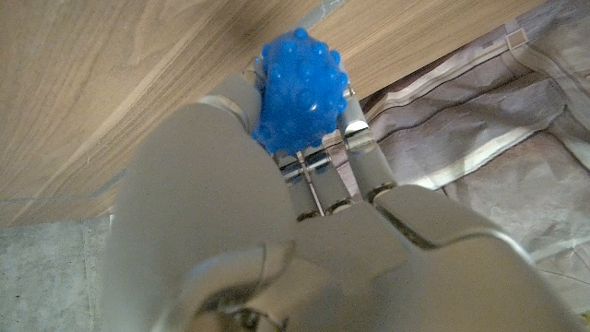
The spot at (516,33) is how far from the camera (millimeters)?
It's about 353 mm away.
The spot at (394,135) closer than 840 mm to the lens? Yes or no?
yes
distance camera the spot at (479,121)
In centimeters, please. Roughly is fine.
Roughly 35 cm.
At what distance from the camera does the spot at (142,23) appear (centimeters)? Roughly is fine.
Roughly 17 cm from the viewpoint.
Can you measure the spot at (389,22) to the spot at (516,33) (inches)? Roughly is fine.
11 in or so.
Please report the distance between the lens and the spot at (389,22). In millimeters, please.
258 mm from the camera.
